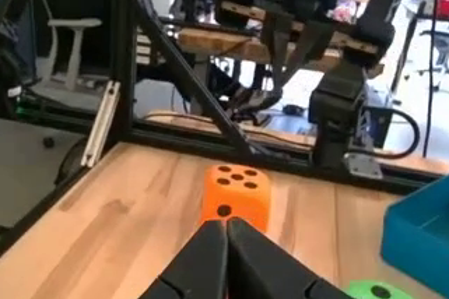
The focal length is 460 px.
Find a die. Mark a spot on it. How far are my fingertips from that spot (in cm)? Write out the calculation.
Where the fingertips would meet: pixel (234, 244), depth ≈ 10.9 cm
Die: pixel (238, 185), depth ≈ 53.6 cm
Ahead = object depth − fingertip depth = 53.6 − 10.9 = 42.7 cm
Right of the fingertips ≈ 4.7 cm
Down from the fingertips ≈ 0.3 cm
Distance = √(ahead² + right² + down²) = √(42.7² + 4.7² + 0.3²) = 43.0 cm
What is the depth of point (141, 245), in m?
0.547
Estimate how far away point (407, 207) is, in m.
0.590
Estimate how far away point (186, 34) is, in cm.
174.8
